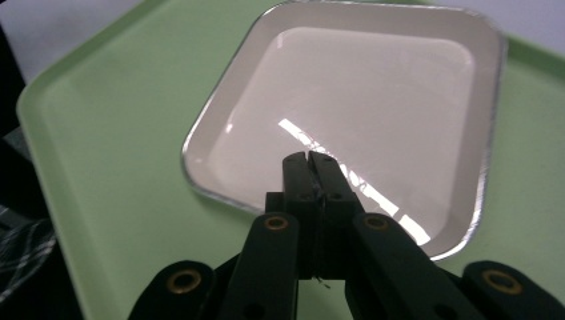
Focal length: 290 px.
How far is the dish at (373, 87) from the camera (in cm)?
17.1
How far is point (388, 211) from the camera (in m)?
0.146
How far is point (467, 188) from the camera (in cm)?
14.2
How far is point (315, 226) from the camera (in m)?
0.077
